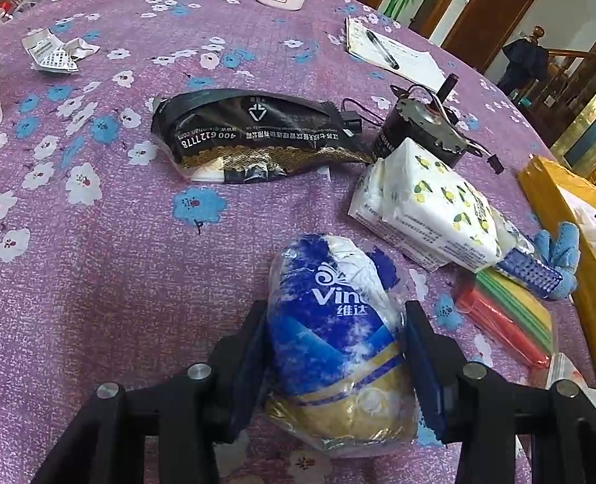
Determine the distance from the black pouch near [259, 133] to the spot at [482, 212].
13.3 cm

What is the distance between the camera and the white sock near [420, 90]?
I can't answer that: there isn't a white sock in the photo.

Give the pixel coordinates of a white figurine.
I don't see the white figurine anywhere in the frame.

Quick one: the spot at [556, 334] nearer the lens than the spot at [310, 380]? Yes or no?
No

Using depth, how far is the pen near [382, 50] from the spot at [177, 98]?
38.8 cm

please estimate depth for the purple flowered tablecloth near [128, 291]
12.2 cm

